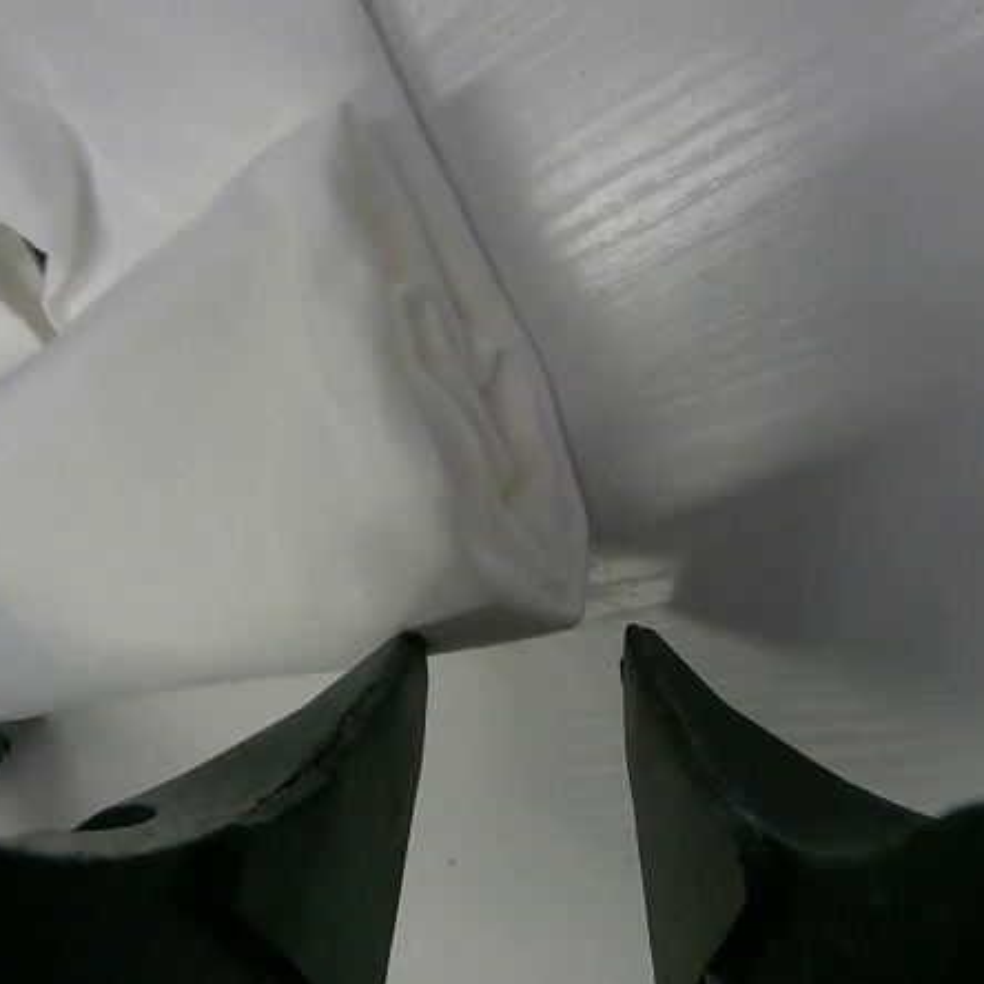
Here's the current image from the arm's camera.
**Check whether the white t-shirt @ (x=173, y=444) lies right of the TCP.**
No

**Tell me whether the jaws would still fall short of the white t-shirt @ (x=173, y=444) once pushed 5 cm along their axis.**
No

